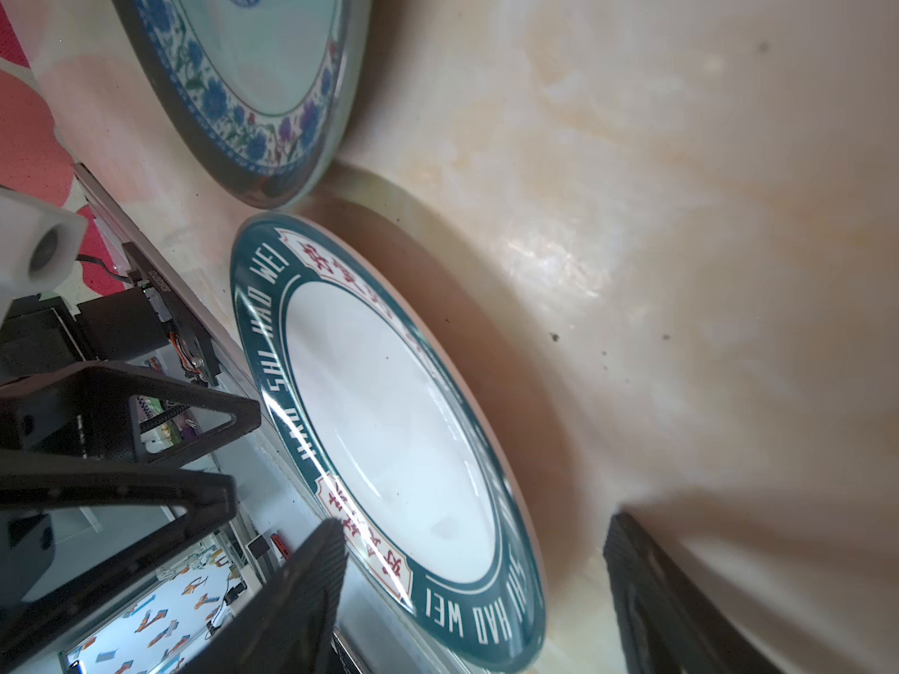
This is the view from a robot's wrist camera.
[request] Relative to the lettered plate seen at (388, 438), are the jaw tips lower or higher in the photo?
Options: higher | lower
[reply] lower
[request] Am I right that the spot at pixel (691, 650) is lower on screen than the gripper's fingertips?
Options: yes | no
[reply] yes
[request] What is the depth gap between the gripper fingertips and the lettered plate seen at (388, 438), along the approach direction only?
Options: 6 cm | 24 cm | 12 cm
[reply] 6 cm
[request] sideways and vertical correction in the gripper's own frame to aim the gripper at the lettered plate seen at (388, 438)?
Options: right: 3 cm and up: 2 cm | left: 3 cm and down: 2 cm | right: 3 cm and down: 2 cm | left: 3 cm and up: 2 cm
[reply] left: 3 cm and down: 2 cm
